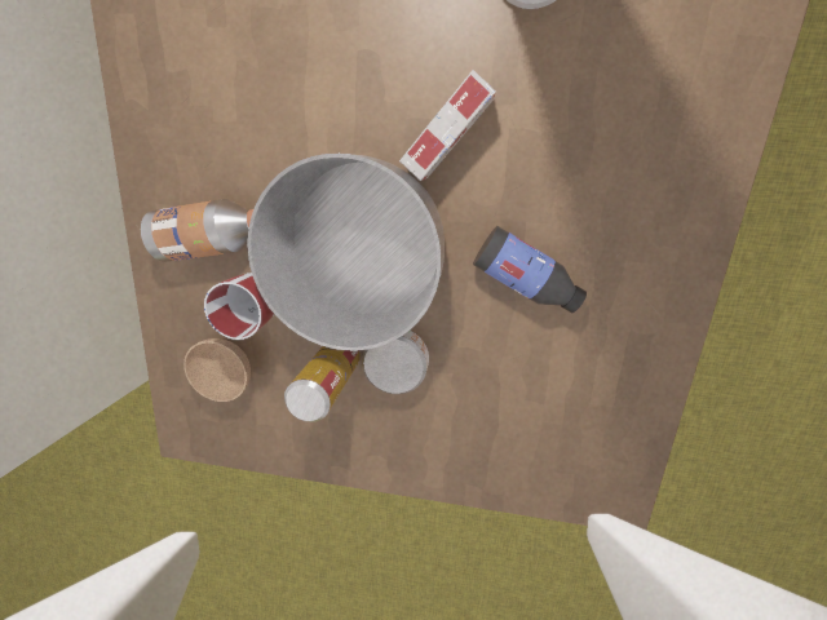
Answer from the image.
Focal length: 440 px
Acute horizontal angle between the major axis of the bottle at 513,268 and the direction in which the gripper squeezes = 30°
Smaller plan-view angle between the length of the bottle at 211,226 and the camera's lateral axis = 9°
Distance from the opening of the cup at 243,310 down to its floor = 9.1 centimetres
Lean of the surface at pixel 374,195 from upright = 90°
